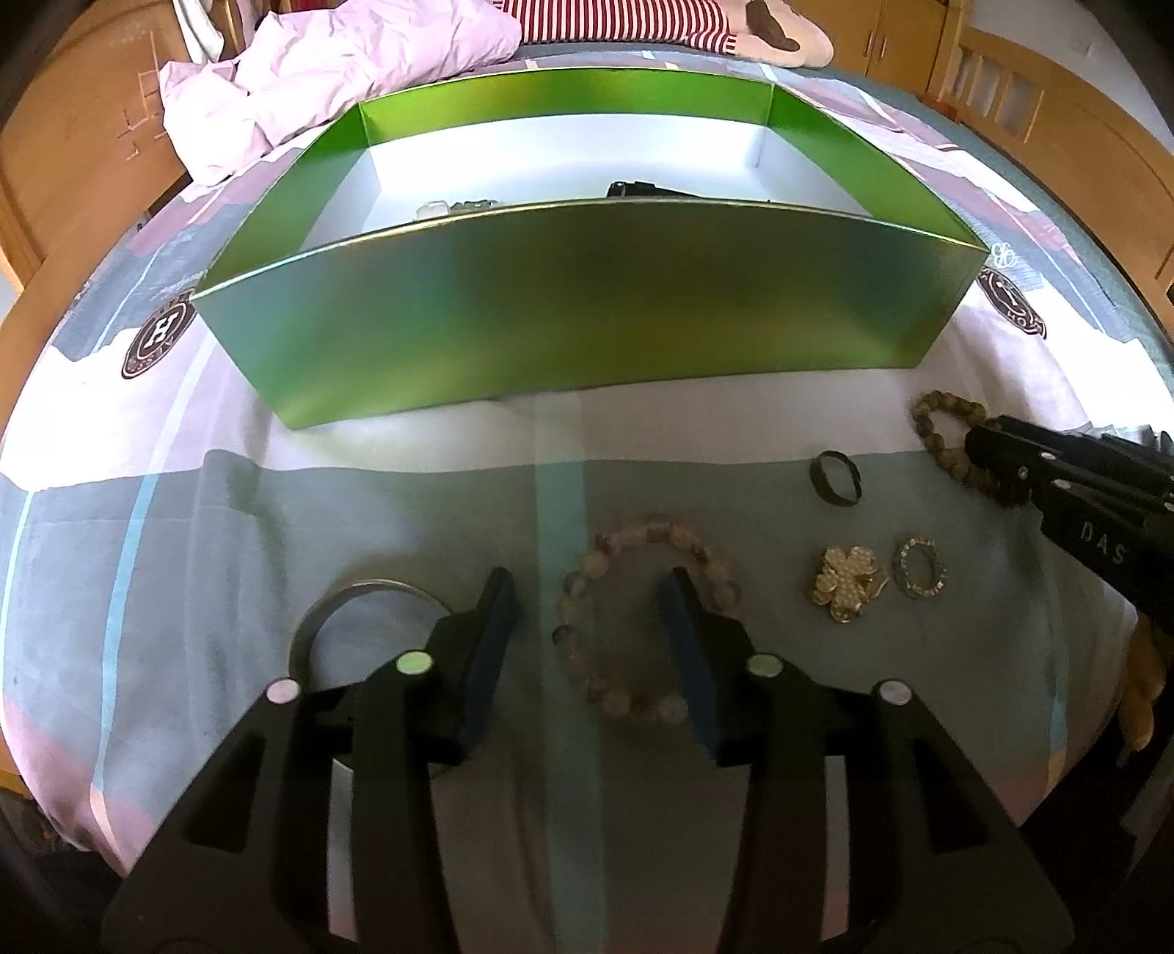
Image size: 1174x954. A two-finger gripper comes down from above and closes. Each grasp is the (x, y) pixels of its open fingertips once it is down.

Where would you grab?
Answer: [[813, 521], [867, 644]]

